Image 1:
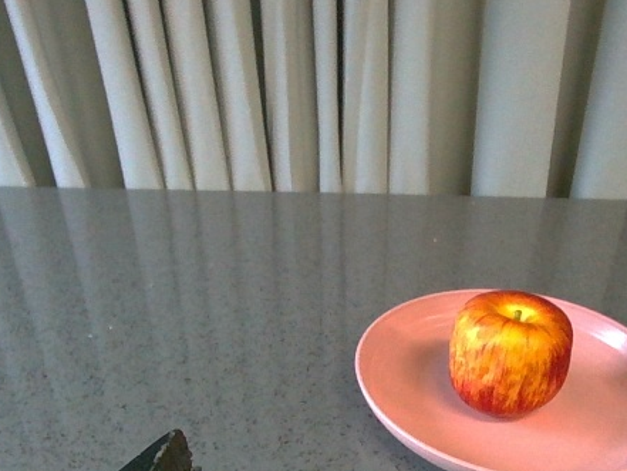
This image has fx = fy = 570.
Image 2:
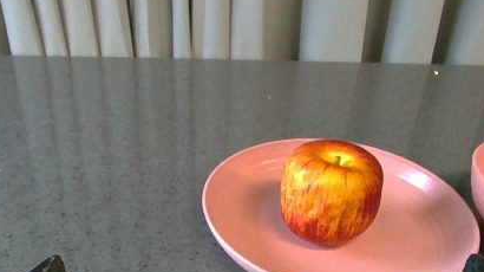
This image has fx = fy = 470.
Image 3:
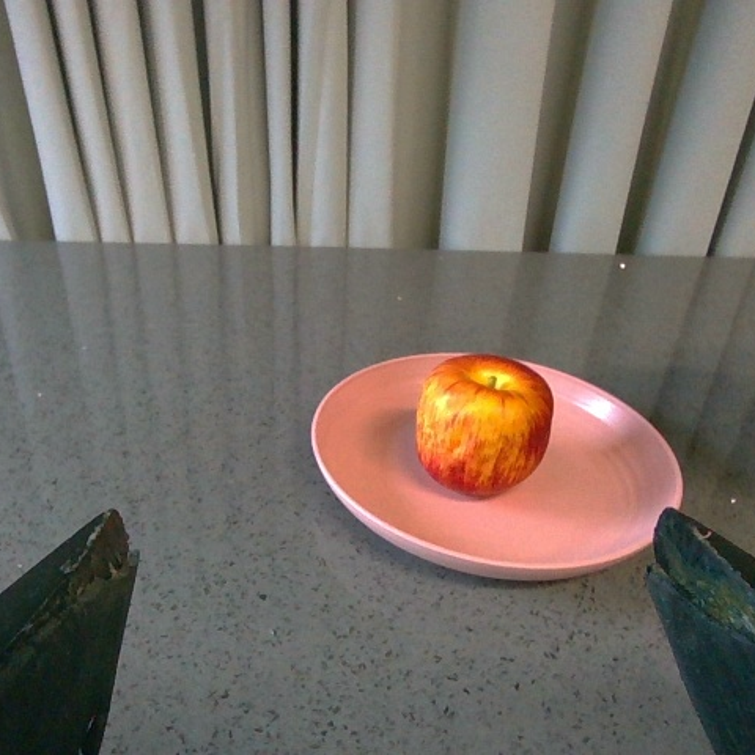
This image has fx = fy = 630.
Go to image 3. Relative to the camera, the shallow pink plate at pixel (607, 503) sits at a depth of 33.0 cm.
